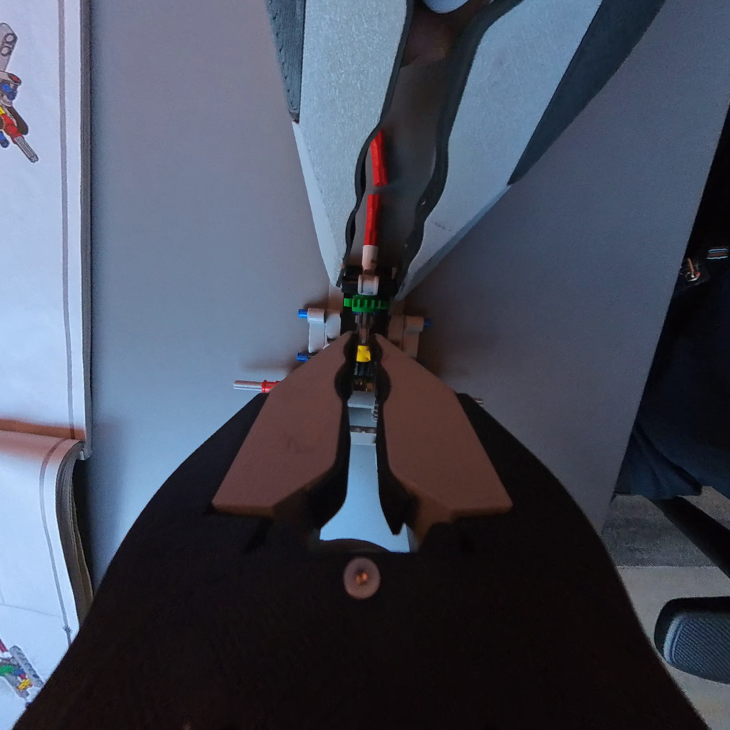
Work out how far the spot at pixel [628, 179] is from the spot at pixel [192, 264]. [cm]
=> 23.7 centimeters
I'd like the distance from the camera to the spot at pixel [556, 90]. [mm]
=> 83 millimeters
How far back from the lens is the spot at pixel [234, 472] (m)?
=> 0.071 meters
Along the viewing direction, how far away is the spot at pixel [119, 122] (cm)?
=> 14.4 centimeters
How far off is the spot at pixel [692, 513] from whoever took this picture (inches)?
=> 16.9 inches
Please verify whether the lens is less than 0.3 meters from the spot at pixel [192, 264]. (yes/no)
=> Yes
